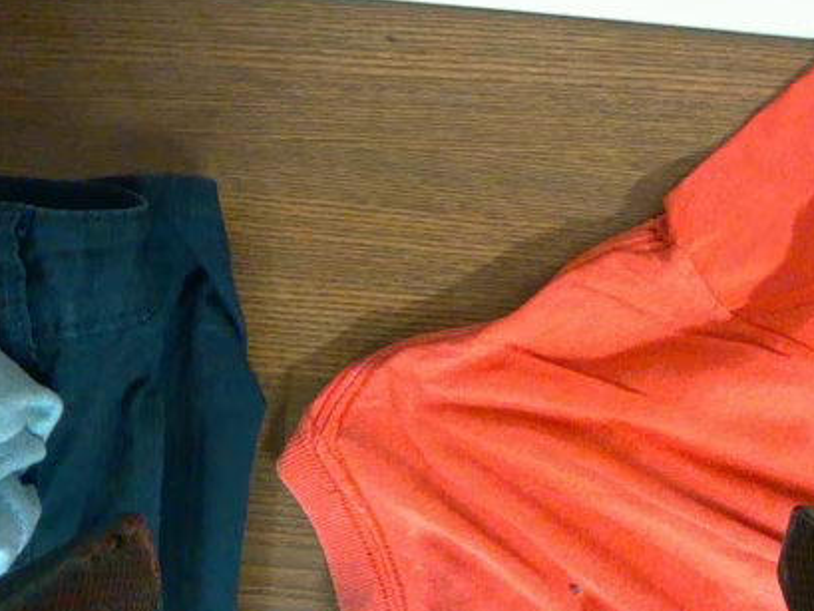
Counting only the direction the gripper points, the navy garment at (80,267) is ahead of the jaw tips by 4 inches.
The side-to-side move that centers the gripper on the navy garment is 5 inches left.
